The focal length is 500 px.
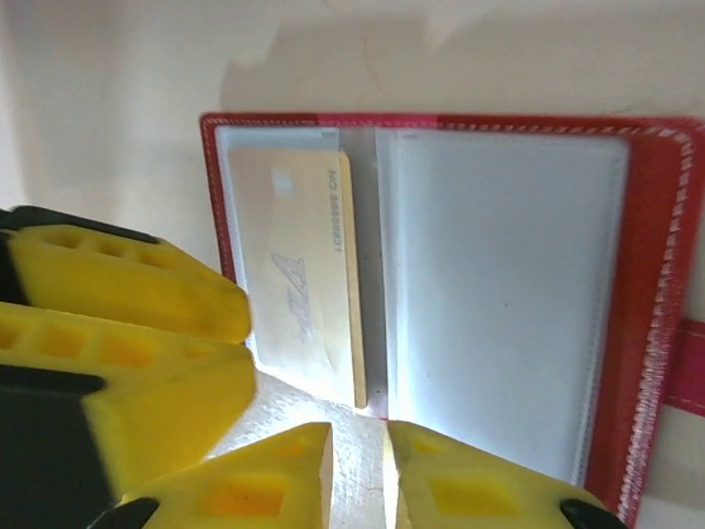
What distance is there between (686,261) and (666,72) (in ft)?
0.116

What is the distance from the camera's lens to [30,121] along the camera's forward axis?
310 mm

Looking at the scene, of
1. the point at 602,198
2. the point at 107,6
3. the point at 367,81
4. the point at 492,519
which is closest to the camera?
the point at 492,519

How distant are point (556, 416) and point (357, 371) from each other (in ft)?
0.205

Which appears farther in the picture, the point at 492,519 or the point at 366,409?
the point at 366,409

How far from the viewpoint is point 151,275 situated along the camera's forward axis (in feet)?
0.420

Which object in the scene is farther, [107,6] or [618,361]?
[107,6]

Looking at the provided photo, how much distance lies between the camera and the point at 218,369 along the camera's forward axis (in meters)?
0.102

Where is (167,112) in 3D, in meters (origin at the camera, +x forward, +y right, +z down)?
(0.205, -0.077, -0.063)

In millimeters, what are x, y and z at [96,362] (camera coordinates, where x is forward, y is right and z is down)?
(93, -48, 19)

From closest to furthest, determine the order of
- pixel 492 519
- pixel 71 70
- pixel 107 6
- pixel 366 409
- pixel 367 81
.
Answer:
pixel 492 519
pixel 367 81
pixel 366 409
pixel 107 6
pixel 71 70

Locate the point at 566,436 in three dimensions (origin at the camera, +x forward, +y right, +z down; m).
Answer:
(0.119, 0.052, 0.042)

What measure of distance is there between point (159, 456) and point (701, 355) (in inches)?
4.29

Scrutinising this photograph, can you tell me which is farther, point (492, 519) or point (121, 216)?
point (121, 216)

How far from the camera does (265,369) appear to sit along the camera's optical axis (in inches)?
7.80

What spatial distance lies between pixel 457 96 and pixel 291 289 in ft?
0.267

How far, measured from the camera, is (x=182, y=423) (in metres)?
0.097

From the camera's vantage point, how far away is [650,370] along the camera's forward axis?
0.332 feet

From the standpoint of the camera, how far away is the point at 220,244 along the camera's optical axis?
0.200 m

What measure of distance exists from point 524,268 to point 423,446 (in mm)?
53

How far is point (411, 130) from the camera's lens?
0.126 meters

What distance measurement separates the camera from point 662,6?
0.292ft

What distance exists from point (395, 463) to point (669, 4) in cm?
9.3
